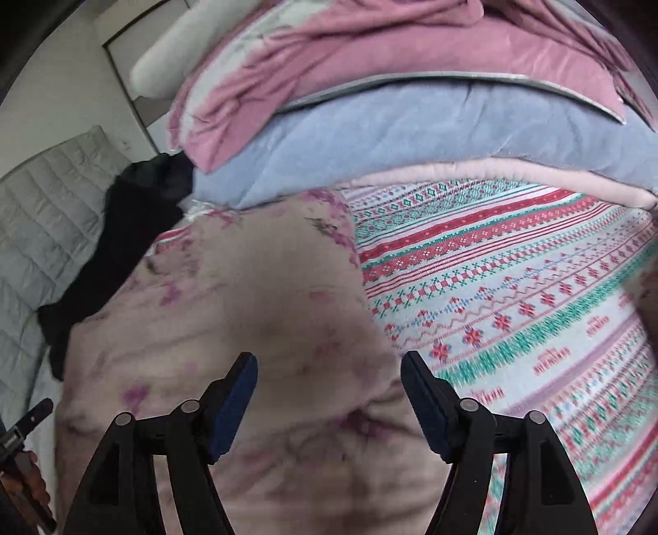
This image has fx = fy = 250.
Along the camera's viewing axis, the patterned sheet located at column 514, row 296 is 17.7 centimetres out.
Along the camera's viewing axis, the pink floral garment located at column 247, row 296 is 23.3 centimetres out.
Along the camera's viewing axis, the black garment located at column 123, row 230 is 44.7 centimetres out.
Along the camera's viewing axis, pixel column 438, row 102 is 22.2 centimetres out.
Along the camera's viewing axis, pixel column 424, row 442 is 11.3 centimetres out.
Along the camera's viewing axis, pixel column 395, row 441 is 11.9 centimetres out.
